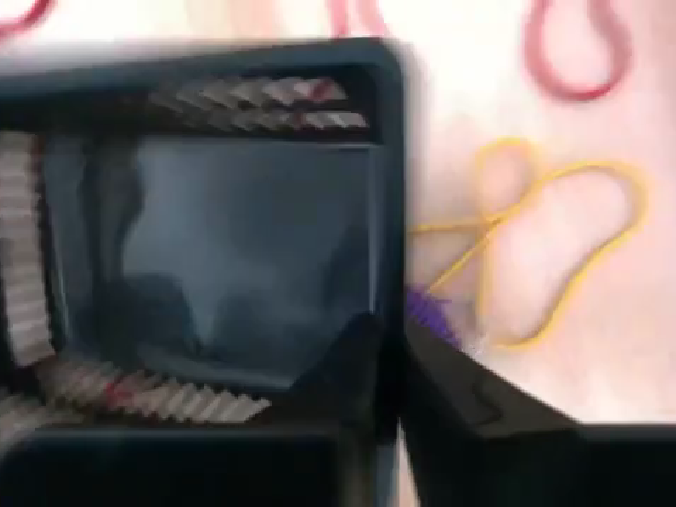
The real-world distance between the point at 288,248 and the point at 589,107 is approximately 10.8 cm.
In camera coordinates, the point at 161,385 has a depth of 18.0 cm.
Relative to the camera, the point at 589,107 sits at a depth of 14.1 cm.
